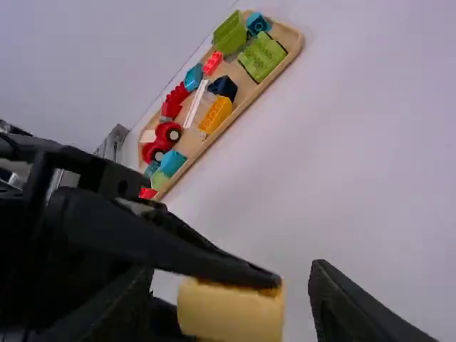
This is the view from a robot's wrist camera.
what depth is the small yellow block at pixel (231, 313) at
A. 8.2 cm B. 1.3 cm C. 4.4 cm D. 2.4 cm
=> A
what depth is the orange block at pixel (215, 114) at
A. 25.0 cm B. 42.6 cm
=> B
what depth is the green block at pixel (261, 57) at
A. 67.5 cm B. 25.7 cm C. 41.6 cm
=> C
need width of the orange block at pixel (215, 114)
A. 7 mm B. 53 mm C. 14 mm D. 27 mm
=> D
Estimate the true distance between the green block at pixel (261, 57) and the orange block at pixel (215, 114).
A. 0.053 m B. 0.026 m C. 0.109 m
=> C
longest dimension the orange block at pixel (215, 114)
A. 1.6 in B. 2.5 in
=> B
